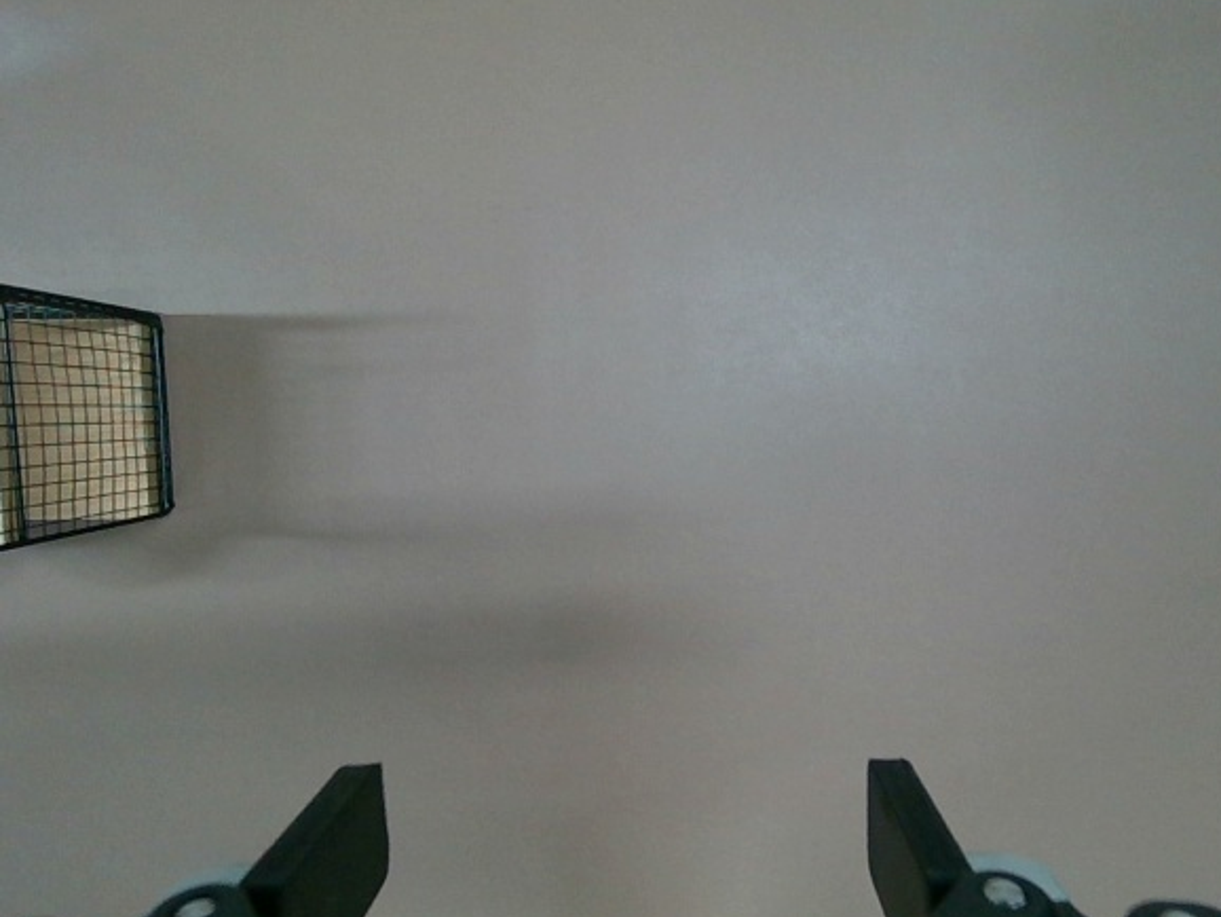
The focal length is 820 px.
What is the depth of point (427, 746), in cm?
66.3
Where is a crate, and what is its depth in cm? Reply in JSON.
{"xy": [81, 362], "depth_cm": 55.7}
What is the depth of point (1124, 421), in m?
0.630
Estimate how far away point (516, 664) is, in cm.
65.6
